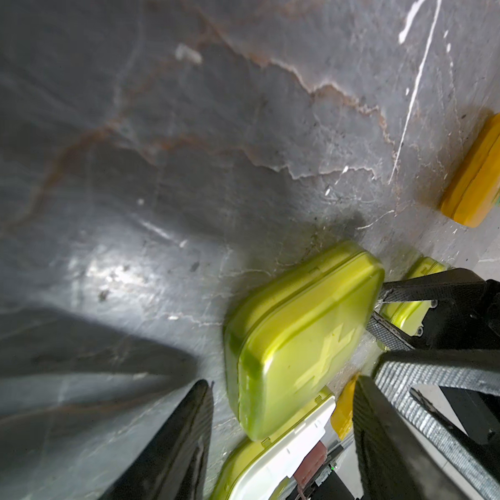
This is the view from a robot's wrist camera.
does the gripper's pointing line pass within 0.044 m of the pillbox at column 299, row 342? yes
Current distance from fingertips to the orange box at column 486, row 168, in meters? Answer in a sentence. The distance separating the orange box at column 486, row 168 from the fingertips is 0.178 m.
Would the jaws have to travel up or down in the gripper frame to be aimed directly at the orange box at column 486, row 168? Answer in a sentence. For pointing at the orange box at column 486, row 168, the required vertical shift in the gripper frame is up.
